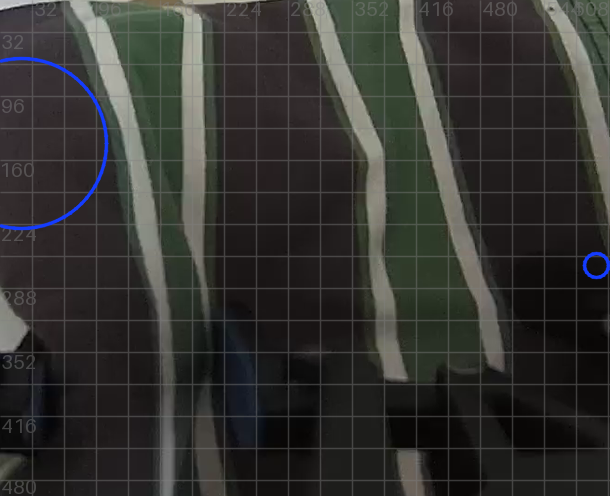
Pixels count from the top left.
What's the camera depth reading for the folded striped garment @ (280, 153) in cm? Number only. 16.0
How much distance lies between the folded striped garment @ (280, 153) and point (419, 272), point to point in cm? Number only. 4.4
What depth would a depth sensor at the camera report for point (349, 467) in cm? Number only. 7.6
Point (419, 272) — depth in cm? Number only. 16.6
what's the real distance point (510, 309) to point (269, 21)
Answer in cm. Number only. 9.6
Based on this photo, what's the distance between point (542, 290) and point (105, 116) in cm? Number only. 10.7
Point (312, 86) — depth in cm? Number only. 17.1
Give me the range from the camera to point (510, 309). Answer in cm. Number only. 16.5
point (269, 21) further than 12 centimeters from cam yes
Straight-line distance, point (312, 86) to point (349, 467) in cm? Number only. 11.5
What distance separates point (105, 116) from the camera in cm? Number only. 13.9
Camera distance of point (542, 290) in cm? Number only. 15.8
